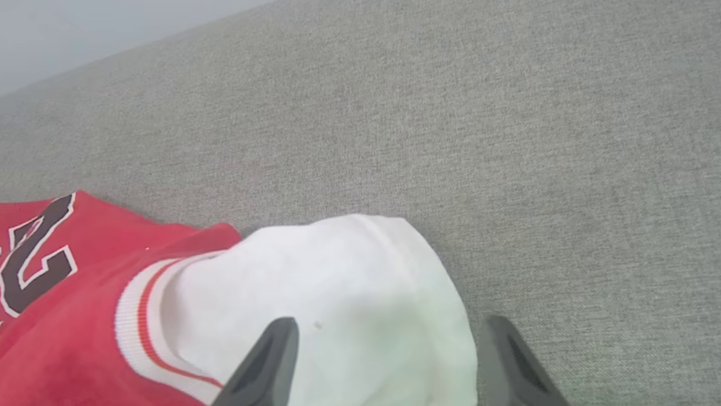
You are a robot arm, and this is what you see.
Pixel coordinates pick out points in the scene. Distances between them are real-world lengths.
So how far is the spot at column 235, row 128 from the spot at column 462, row 247?

It comes to 15.9 centimeters.

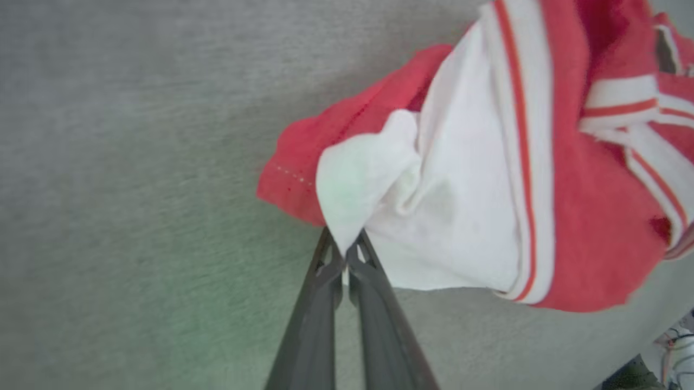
So how far is the spot at column 312, row 240 from the spot at column 296, row 83?

It comes to 7.8 centimeters.

